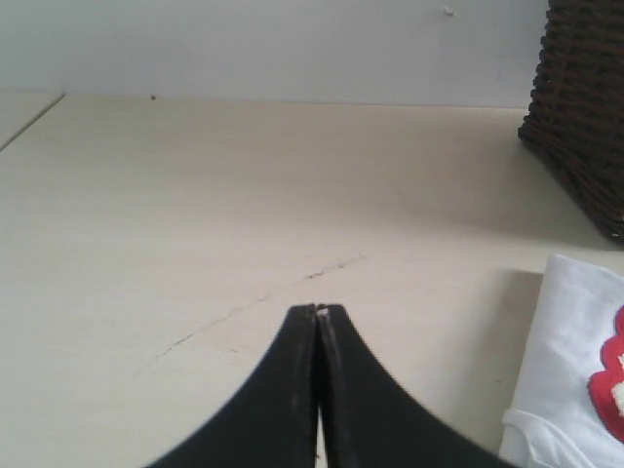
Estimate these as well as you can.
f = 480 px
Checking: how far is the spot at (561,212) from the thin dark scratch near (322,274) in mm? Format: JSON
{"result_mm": 240}
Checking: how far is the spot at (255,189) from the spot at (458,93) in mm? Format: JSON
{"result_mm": 330}
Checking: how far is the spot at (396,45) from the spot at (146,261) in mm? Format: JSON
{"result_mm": 411}
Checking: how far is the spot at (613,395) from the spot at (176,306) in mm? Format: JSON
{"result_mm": 269}
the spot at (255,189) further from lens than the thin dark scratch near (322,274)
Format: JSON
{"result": true}
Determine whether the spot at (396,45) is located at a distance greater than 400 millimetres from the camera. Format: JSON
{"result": true}
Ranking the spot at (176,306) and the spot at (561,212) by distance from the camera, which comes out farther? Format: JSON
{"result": "spot at (561,212)"}
